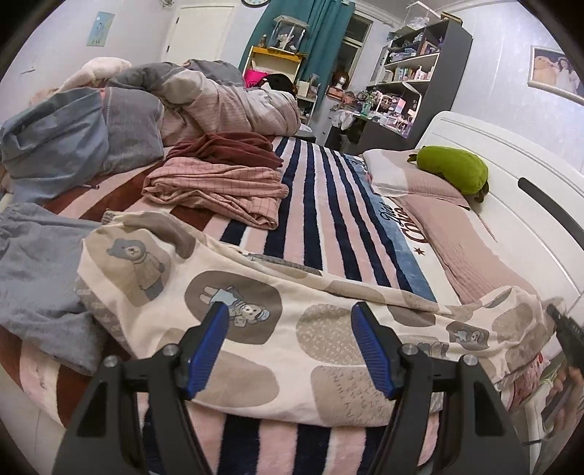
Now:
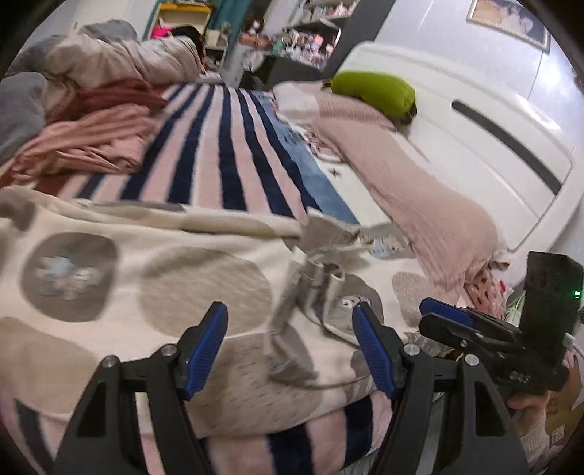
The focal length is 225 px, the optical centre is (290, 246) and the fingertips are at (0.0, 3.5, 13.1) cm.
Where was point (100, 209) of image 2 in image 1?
[263, 262]
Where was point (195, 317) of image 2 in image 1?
[335, 352]
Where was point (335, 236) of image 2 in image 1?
[423, 309]
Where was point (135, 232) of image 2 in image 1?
[295, 288]
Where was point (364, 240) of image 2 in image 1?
[447, 315]
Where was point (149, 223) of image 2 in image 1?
[303, 282]
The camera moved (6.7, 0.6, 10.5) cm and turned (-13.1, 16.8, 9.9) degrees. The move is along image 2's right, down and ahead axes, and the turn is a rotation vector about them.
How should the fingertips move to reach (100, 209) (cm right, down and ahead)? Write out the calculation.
In image 1: (263, 262)
Lens distortion: too large to triangulate
Depth ≈ 15.6 cm
Right of the camera ≈ -18.2 cm
Down from the camera ≈ -3.5 cm
Offset = (right, down, depth) − fingertips = (-18.2, -3.5, 15.6) − (0.0, 3.5, 13.1) = (-18.2, -7.0, 2.5) cm
Between the fingers? no
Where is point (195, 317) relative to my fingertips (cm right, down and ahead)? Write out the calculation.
In image 1: (335, 352)
Lens distortion: too large to triangulate
Depth ≈ 15.7 cm
Right of the camera ≈ -7.3 cm
Down from the camera ≈ 5.5 cm
Offset = (right, down, depth) − fingertips = (-7.3, 5.5, 15.7) − (0.0, 3.5, 13.1) = (-7.3, 2.0, 2.6) cm
Between the fingers? no
